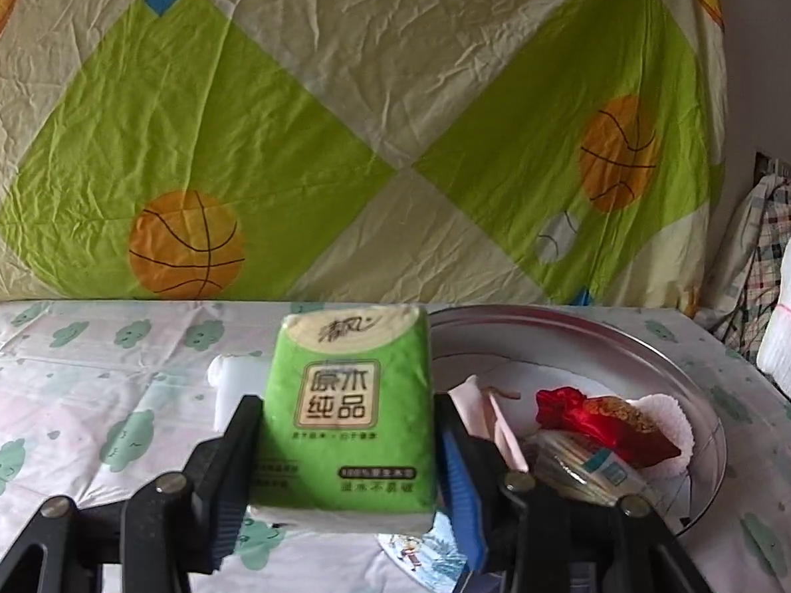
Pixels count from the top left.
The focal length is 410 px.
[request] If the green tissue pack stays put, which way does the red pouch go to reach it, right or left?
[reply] Left.
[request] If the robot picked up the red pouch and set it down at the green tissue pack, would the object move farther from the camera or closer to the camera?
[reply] Closer.
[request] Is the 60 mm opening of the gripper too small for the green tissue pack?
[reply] Nope.
